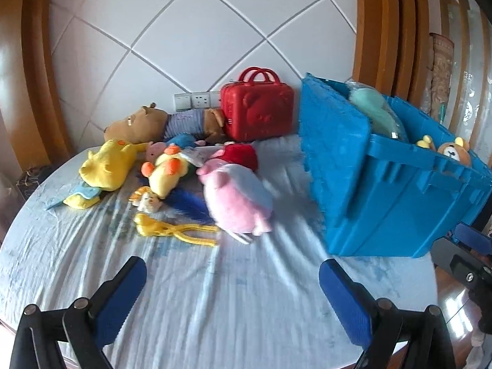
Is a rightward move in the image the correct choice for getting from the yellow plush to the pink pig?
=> Yes
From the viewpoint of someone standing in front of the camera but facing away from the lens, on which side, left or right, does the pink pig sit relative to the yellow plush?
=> Right
